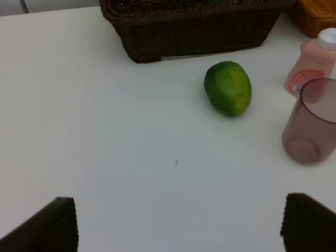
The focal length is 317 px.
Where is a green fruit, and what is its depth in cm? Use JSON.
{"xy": [228, 87], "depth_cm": 43.9}
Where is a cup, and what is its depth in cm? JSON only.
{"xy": [310, 123], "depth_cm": 36.4}
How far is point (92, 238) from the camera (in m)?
0.359
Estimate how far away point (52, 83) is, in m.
0.501
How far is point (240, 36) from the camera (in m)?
0.523
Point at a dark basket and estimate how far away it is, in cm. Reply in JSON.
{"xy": [194, 26], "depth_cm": 48.1}
